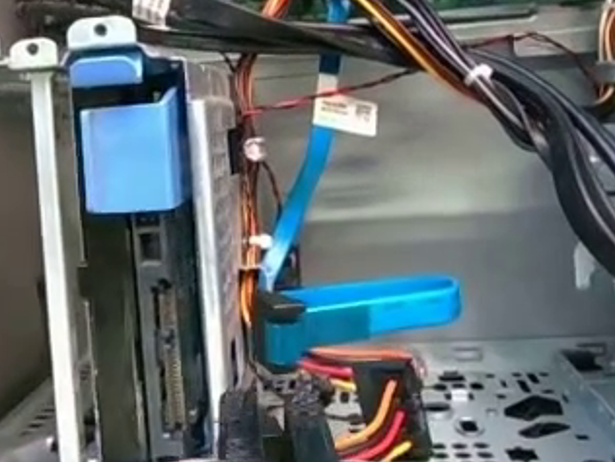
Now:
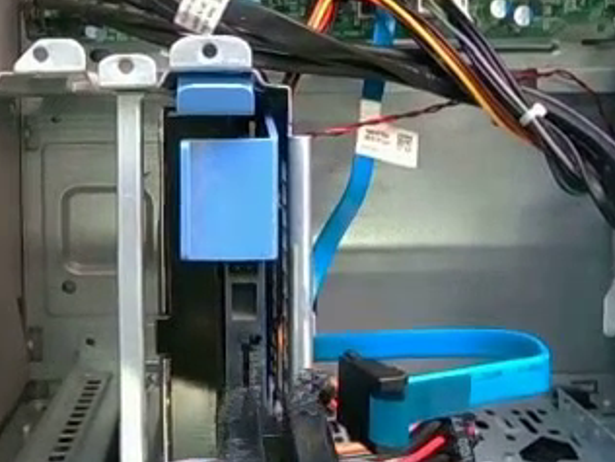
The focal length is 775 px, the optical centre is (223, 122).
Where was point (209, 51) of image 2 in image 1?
[99, 30]
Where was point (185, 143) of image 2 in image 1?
[85, 112]
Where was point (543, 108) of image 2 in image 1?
[489, 67]
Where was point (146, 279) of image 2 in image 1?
[67, 233]
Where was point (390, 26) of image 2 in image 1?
[344, 3]
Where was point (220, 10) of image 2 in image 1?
[167, 1]
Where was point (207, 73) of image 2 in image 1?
[99, 50]
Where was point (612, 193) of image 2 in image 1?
[551, 146]
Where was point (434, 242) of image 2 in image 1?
[428, 211]
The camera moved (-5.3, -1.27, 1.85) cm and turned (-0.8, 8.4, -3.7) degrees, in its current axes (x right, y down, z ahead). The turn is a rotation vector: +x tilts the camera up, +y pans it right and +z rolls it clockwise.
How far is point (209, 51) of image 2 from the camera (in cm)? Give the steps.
Match in image 1: (99, 30)
Lens distortion: small
Without the rotation = (99, 30) rotated by (0.8, -8.4, 3.7) degrees = (-15, 4)
Parallax in x = -15 - 209 = -224 px
Pixels from centre = -15 - 223 = -238 px
Depth = (focal length * move right - pixels from centre * move ahead) / parallax = (775 * (-5.3) - (-238) * 1.85) / (-224) = (-4107.5 - (-440.3)) / (-224) = -3667.2 / (-224) = 16.4 cm
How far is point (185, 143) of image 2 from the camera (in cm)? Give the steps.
Match in image 1: (85, 112)
Lens distortion: small
Without the rotation = (85, 112) rotated by (0.8, -8.4, 3.7) degrees = (-35, 88)
Parallax in x = -35 - 185 = -220 px
Pixels from centre = -35 - 223 = -258 px
Depth = (focal length * move right - pixels from centre * move ahead) / parallax = (775 * (-5.3) - (-258) * 1.85) / (-220) = (-4107.5 - (-477.3)) / (-220) = -3630.2 / (-220) = 16.5 cm
